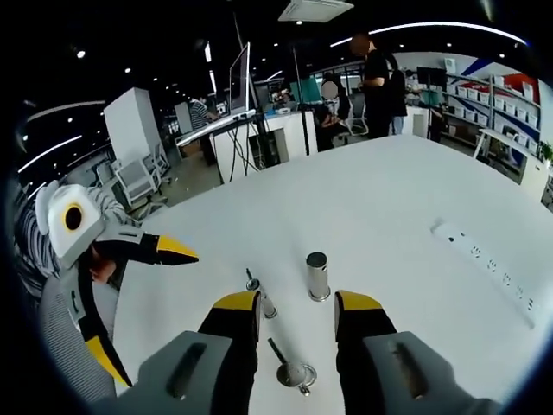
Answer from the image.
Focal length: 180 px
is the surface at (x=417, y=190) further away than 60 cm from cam no
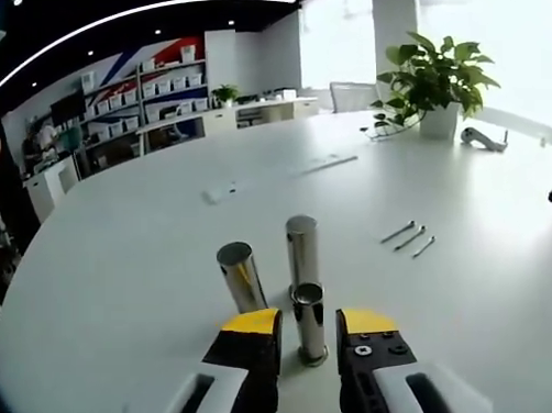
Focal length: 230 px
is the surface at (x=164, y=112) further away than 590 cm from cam no
